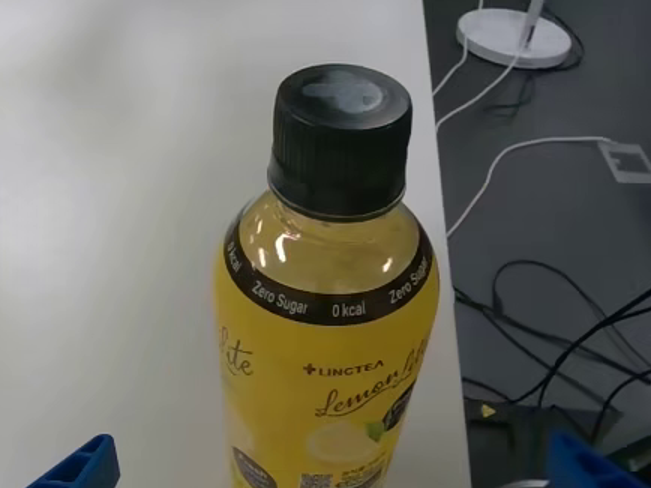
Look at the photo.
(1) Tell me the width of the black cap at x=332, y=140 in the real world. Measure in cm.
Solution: 2.8
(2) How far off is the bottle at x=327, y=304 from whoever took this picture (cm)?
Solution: 13.8
